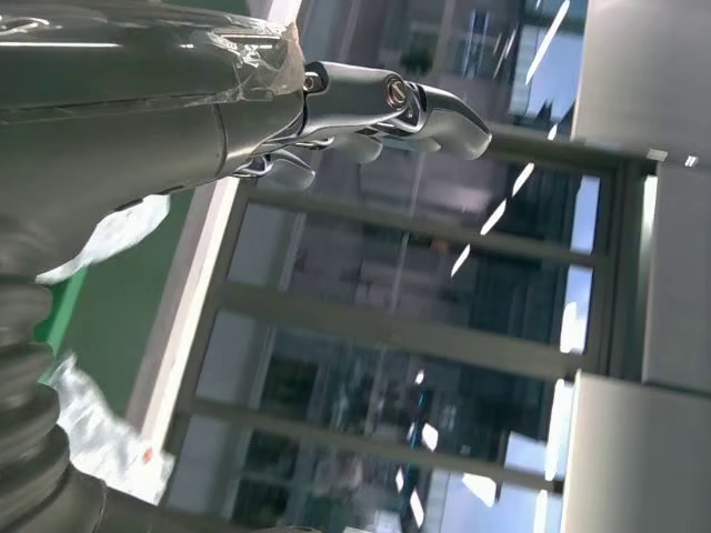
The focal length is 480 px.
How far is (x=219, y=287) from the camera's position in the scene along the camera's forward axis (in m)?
2.397

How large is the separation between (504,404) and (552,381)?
25.0 cm

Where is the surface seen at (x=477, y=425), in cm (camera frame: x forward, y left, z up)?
(214.4, -55.2, -72.3)

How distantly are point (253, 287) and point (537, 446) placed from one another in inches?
59.86

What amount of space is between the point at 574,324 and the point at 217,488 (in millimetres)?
1808

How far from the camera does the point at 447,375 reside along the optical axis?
221.1 cm

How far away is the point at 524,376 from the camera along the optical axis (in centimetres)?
218.2

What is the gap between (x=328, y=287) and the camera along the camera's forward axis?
7.788ft

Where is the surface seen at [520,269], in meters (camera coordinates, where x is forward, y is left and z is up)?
(2.320, -0.809, -0.013)

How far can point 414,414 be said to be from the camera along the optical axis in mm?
2178

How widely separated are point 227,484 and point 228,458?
115mm

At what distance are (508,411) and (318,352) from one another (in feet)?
3.010

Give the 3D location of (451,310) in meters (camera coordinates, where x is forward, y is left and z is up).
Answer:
(2.298, -0.465, -0.211)

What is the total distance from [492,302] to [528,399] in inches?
18.53

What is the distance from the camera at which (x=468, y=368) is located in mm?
2215

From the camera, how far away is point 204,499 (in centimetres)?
215.8

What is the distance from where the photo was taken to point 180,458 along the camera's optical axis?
221.0 centimetres

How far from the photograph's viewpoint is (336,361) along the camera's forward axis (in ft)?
7.457
